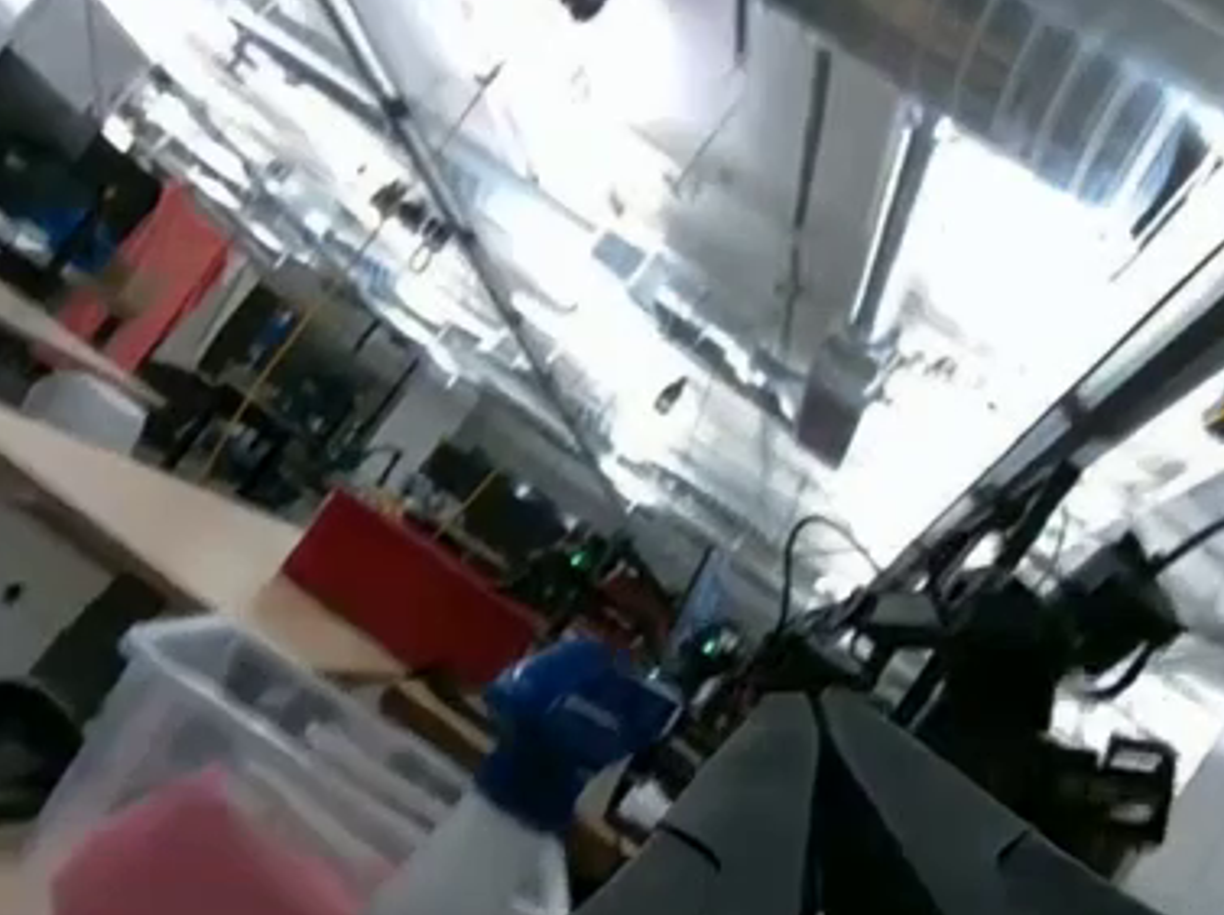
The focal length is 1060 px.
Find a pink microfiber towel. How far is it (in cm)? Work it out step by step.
Pixel: (183, 880)
Opposite edges: (62, 868), (308, 856)
Size in the image = √((308 − 62)² + (868 − 856)²) = 246 px
Physical size ≈ 11.5 cm
Depth = focal length × physical size ÷ size in the image = 1060 × 11.5 ÷ 246 = 49.6 cm
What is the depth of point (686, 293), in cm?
546.9
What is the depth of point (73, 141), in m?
4.14
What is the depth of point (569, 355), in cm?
557.3
